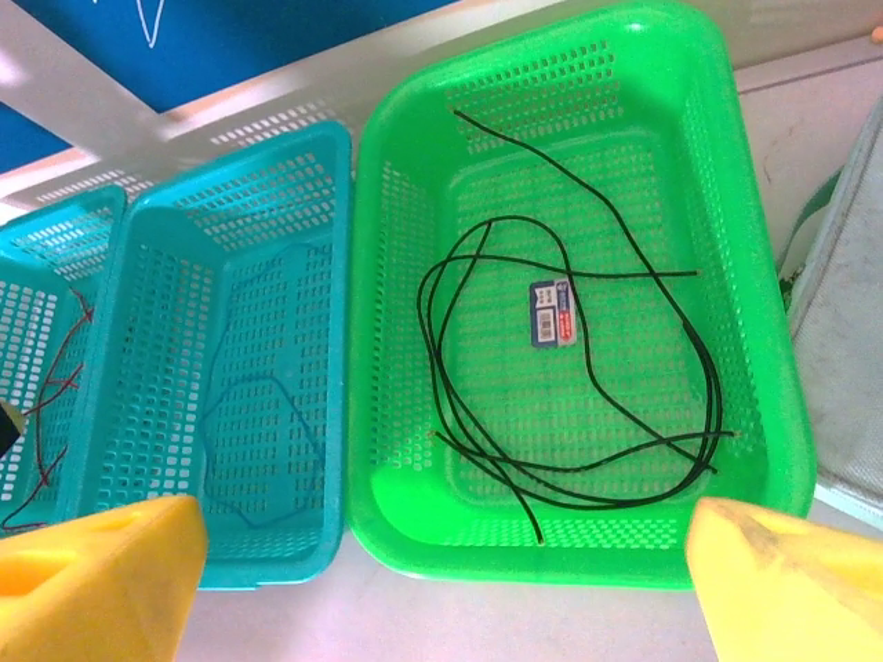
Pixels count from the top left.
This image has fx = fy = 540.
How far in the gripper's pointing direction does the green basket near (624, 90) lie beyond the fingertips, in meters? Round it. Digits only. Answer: 0.39
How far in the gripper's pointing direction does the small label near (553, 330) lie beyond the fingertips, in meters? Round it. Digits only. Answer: 0.31
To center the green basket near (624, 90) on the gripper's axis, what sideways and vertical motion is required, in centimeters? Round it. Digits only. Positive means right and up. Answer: (14, 5)
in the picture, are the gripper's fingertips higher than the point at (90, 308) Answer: no
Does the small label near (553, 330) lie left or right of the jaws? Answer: right
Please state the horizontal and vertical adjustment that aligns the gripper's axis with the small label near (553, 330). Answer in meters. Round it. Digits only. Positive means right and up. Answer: (0.08, -0.12)
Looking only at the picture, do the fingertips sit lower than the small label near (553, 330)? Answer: yes
